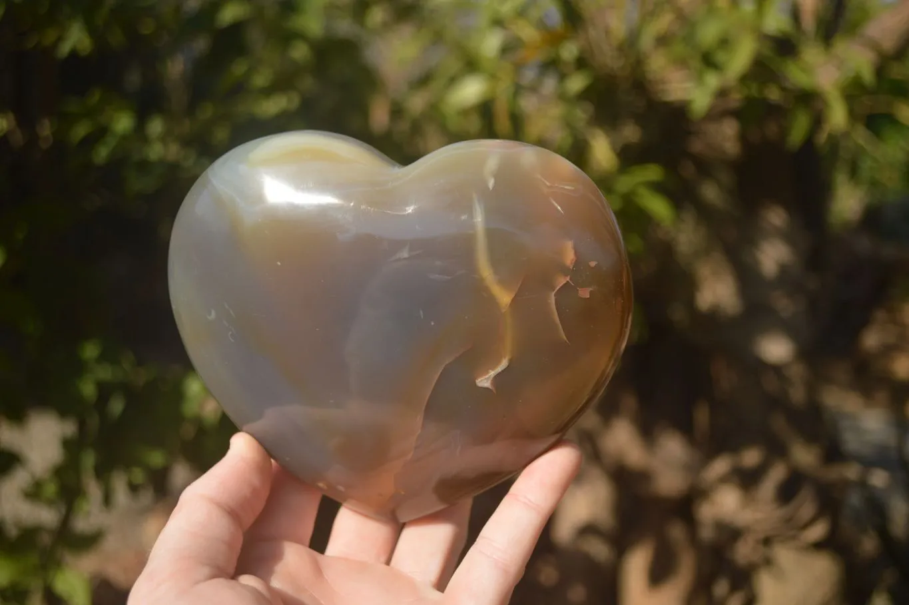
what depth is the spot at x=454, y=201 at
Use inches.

11.9 in

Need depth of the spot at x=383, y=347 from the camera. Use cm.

30.8 cm

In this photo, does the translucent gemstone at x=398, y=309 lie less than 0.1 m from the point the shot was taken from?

no

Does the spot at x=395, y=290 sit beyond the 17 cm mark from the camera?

yes

